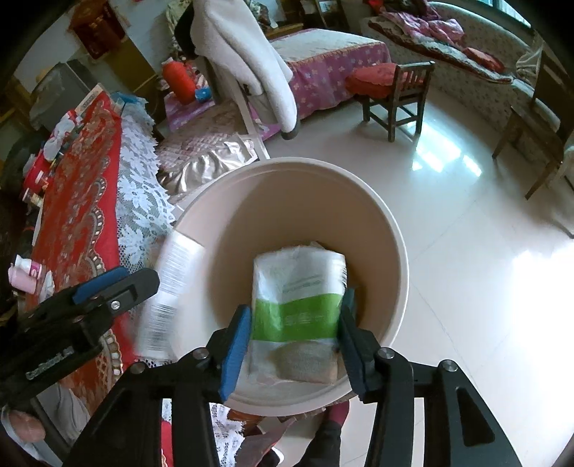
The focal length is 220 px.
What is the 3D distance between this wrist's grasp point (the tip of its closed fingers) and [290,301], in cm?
1.5

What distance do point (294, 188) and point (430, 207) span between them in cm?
92.0

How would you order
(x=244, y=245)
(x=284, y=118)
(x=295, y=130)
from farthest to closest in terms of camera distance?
(x=295, y=130) > (x=284, y=118) > (x=244, y=245)

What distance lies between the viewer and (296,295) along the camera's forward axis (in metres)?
0.119

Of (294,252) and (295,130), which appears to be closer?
(294,252)

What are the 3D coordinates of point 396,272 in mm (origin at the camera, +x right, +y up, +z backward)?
(92, -14, -172)

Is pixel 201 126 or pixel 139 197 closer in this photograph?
pixel 139 197

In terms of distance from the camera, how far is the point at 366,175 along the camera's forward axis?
101.9cm

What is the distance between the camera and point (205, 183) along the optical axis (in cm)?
69.8

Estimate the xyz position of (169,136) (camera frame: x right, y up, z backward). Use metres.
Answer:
(-0.542, 0.543, -0.802)

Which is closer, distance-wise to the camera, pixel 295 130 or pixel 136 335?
pixel 136 335

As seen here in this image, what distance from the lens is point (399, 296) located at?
15.9 centimetres

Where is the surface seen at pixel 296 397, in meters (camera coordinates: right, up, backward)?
(0.007, -0.121, -0.161)

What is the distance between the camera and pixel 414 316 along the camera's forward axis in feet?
2.450

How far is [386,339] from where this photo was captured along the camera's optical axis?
150mm

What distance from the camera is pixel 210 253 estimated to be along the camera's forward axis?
0.305 meters

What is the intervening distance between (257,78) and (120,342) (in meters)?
0.625

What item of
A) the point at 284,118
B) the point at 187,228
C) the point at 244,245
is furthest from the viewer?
the point at 284,118

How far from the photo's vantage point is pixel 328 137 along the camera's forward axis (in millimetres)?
1159

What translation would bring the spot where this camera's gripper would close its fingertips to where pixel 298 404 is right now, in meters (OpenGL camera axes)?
(0.007, -0.084, -0.021)

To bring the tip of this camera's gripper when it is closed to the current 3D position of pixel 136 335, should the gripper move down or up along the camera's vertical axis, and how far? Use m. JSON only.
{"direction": "down", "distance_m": 0.055}

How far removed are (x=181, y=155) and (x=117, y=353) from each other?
75.0cm

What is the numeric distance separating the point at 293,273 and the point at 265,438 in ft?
1.157

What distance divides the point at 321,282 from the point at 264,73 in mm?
583

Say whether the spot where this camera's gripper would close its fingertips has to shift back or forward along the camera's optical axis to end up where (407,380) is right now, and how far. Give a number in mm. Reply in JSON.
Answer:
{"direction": "back", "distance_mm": 70}

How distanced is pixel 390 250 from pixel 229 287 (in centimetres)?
26.2

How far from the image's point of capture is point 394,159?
39.95 inches
